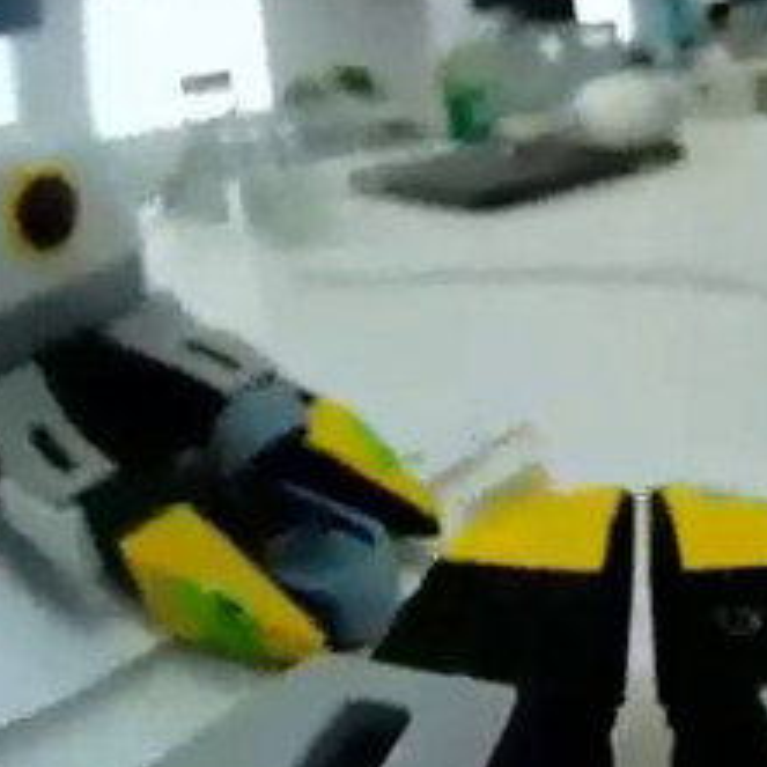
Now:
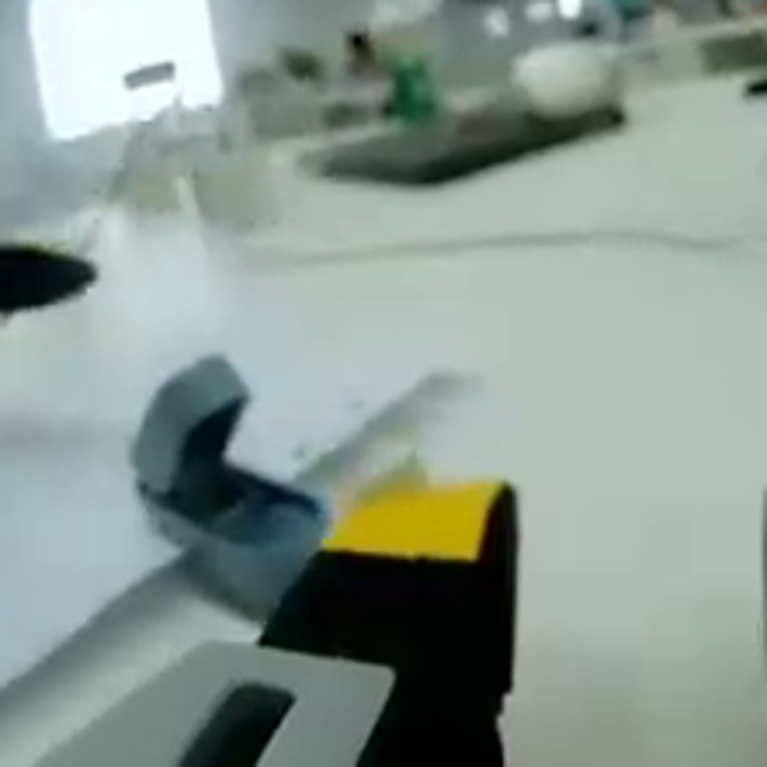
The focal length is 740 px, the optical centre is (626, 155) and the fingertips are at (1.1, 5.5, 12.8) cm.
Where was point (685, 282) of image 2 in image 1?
[745, 325]
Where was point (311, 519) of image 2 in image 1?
[369, 548]
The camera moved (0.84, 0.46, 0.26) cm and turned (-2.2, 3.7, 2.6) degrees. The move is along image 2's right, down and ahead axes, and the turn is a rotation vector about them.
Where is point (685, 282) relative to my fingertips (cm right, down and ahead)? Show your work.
In image 1: (745, 325)
Lens distortion: too large to triangulate
Depth ≈ 30.1 cm
Right of the camera = (x - centre x) × depth / focal length = (685 - 626) × 30.1 / 740 = 2.4 cm
Down from the camera = (y - centre y) × depth / focal length = (282 - 155) × 30.1 / 740 = 5.2 cm
From the fingertips = (right, down, depth) - fingertips = (2.4, 5.2, 30.1) - (1.1, 5.5, 12.8) = (1.3, -0.3, 17.3) cm
Would the fingertips close on that exact spot? no
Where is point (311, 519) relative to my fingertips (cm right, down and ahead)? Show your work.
In image 1: (369, 548)
Lens distortion: too large to triangulate
Depth ≈ 13.6 cm
Right of the camera ≈ -6.8 cm
Down from the camera ≈ 7.9 cm
From the fingertips = (right, down, depth) - fingertips = (-6.8, 7.9, 13.6) - (1.1, 5.5, 12.8) = (-7.9, 2.4, 0.8) cm
Would the fingertips close on that exact spot? no
